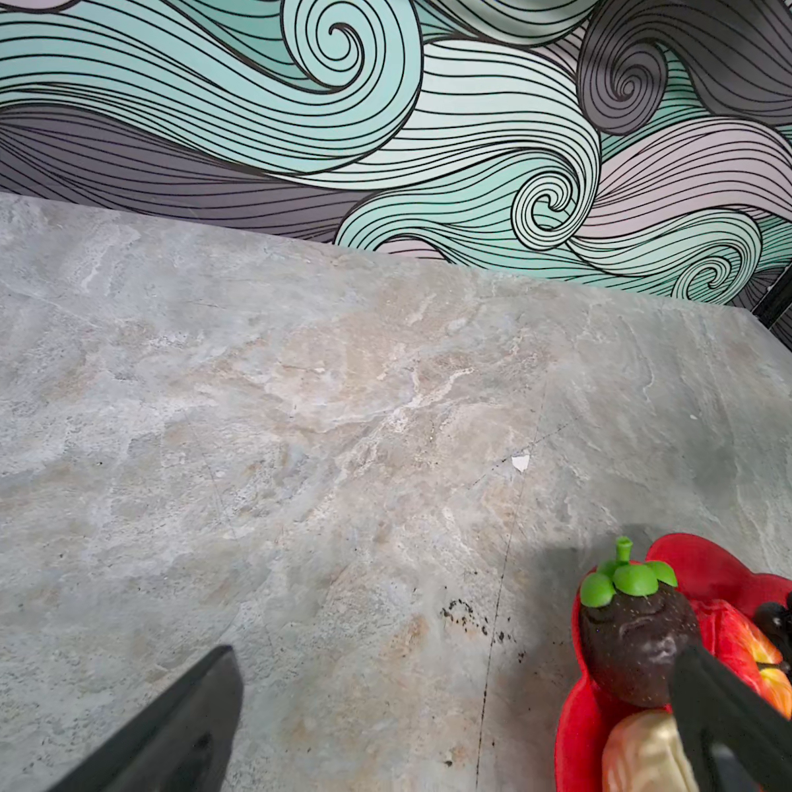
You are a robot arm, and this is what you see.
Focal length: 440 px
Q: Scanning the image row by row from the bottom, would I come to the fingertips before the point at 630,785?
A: no
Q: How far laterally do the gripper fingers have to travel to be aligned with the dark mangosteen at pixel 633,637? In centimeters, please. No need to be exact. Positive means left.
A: -9
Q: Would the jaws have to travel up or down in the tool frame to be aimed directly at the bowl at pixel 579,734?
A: down
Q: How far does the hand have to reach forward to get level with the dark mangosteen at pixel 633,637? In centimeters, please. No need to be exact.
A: 8
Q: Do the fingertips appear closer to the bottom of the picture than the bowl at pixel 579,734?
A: no
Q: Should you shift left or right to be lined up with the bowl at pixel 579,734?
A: right
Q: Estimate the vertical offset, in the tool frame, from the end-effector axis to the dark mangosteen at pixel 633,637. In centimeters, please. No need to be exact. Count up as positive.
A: -10
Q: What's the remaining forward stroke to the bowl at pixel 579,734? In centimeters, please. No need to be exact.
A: 6
